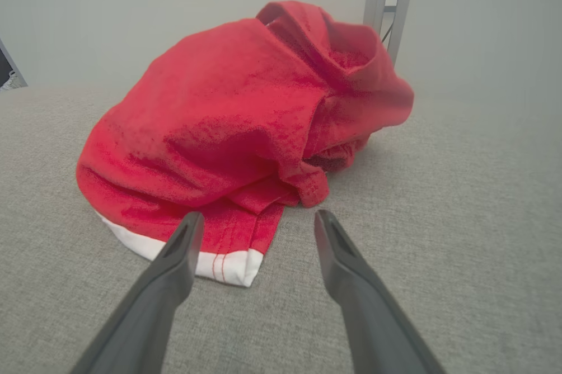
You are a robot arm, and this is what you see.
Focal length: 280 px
width (the garment at (232, 117)): 15.7 cm
distance from camera to the garment at (232, 117): 11.8 cm
